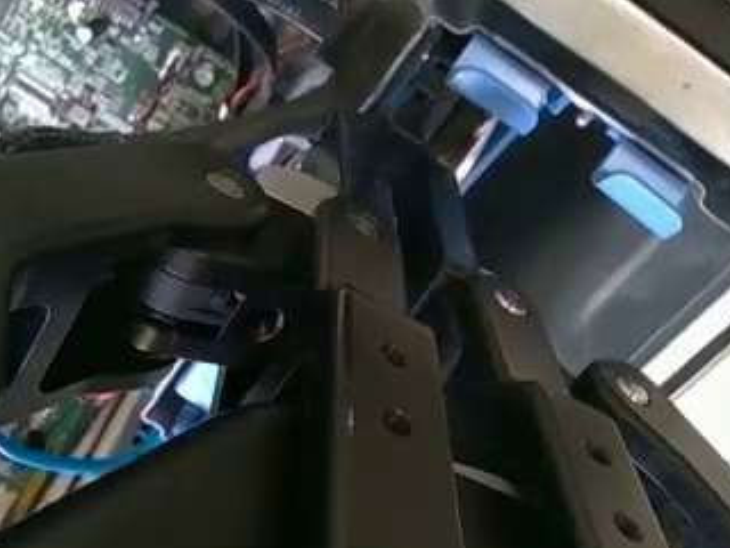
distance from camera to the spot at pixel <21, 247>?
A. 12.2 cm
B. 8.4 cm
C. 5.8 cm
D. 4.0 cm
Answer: B. 8.4 cm
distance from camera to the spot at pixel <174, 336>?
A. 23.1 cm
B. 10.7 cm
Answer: B. 10.7 cm
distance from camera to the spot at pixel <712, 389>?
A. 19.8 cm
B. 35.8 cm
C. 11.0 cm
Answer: B. 35.8 cm
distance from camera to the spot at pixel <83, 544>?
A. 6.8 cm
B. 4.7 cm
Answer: A. 6.8 cm
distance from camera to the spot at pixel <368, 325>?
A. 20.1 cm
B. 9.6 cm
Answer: B. 9.6 cm
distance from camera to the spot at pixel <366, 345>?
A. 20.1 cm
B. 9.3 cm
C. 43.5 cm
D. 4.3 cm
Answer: B. 9.3 cm
